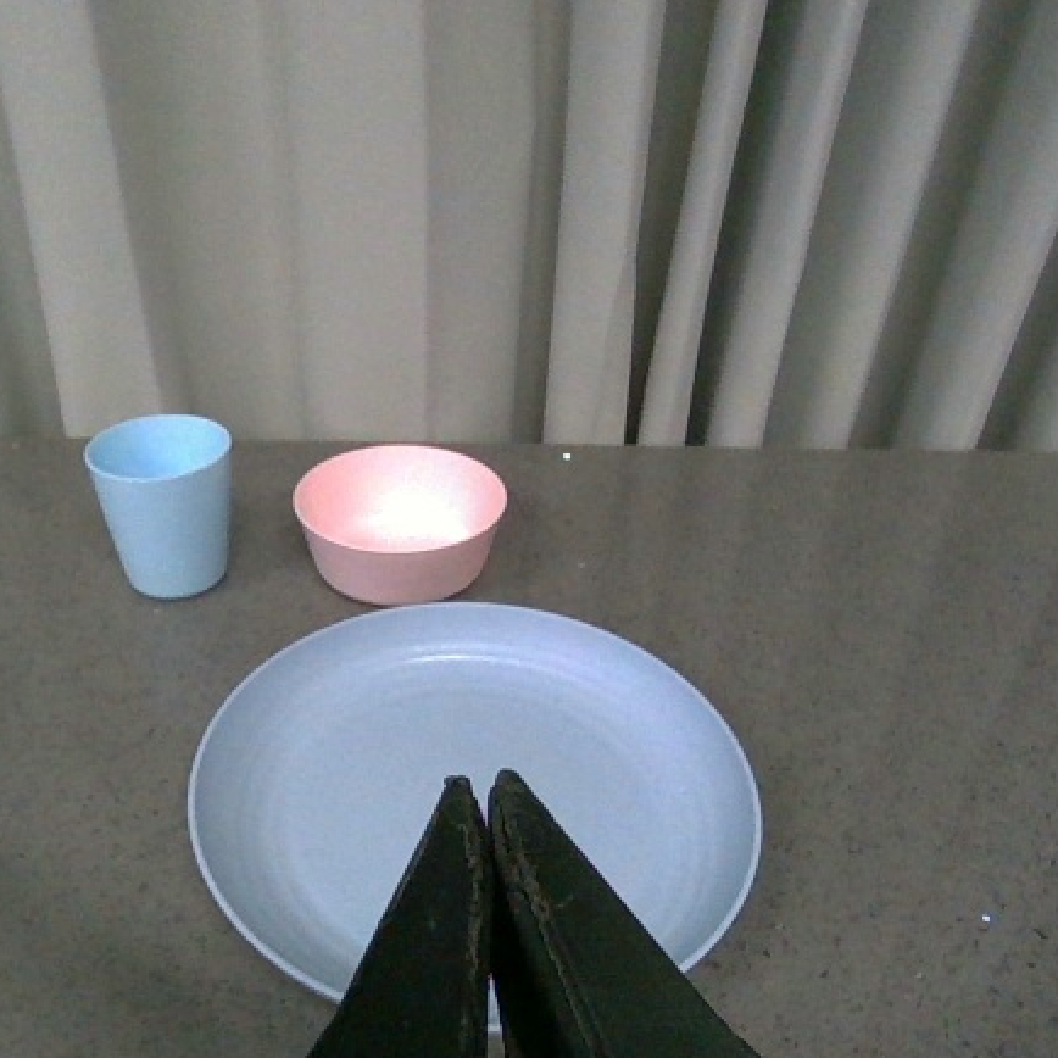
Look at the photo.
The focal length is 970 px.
| farther item, the bowl located at x=398, y=520 vs the cup located at x=188, y=535 | the bowl |
| breadth of the cup located at x=188, y=535 | 7 centimetres |
| est. length of the cup located at x=188, y=535 | 10 centimetres |
| measured distance the bowl located at x=398, y=520 to the cup located at x=188, y=535 | 14 centimetres |
